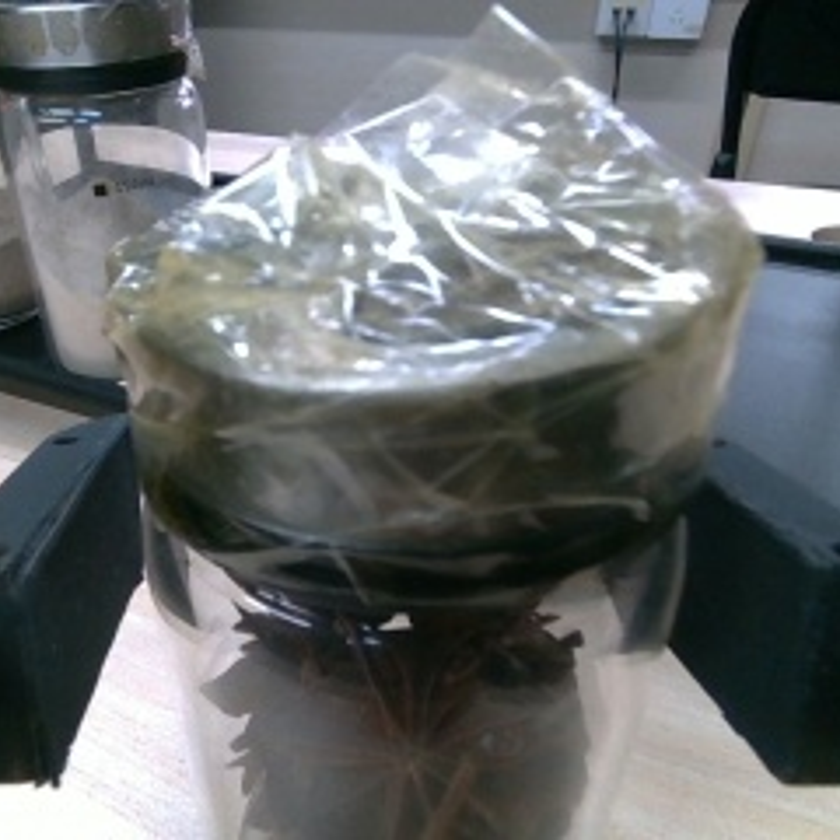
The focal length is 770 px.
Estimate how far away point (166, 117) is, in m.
0.21
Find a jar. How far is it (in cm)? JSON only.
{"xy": [99, 99], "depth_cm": 19.7}
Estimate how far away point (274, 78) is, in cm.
173.0
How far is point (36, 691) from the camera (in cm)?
6.7
